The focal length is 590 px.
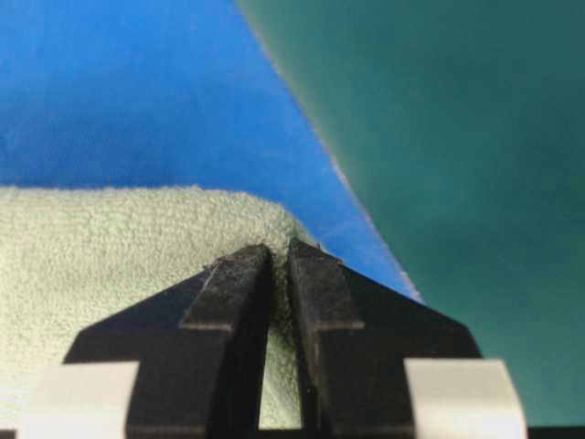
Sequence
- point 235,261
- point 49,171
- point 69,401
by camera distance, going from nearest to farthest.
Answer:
point 69,401
point 235,261
point 49,171

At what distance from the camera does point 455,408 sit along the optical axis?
0.078 meters

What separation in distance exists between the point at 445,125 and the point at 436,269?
74 mm

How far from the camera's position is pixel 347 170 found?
0.962ft

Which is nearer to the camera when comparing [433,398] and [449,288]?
[433,398]

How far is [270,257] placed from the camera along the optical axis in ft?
0.462

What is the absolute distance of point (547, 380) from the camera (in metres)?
0.283

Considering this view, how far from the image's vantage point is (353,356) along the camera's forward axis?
8.1 centimetres

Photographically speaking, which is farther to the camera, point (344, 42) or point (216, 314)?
point (344, 42)

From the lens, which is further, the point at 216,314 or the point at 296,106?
the point at 296,106

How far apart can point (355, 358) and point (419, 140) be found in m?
0.202

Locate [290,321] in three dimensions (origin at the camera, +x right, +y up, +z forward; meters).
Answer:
(0.000, -0.023, 0.147)

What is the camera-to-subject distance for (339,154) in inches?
11.54

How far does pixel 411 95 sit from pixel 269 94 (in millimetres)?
71

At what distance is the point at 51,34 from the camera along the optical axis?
26.6 cm

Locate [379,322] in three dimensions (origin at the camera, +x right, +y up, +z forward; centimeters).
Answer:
(1.4, -1.4, 9.1)

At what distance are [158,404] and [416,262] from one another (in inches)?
9.07

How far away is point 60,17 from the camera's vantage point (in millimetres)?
269

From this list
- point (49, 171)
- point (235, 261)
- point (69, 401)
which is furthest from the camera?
point (49, 171)

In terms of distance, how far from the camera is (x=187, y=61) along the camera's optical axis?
0.282 metres

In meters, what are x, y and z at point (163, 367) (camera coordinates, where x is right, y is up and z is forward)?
(-0.017, -0.018, 0.078)

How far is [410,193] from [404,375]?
21.2cm
